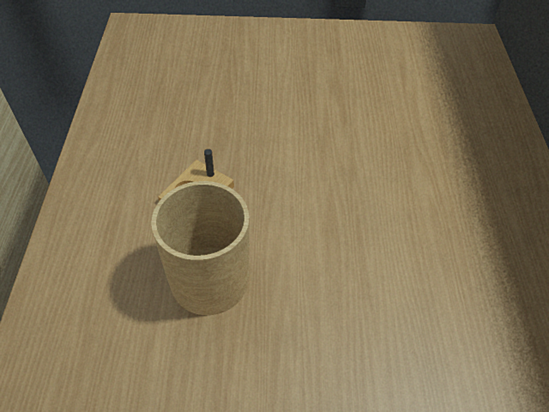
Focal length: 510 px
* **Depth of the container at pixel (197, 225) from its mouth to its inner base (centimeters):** 12.8 centimetres
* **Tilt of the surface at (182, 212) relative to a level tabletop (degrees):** 90 degrees
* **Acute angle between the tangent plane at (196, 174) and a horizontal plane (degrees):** 0 degrees
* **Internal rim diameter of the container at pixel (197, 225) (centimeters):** 9.3 centimetres
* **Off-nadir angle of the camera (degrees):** 37 degrees
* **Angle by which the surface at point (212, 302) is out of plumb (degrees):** 1 degree
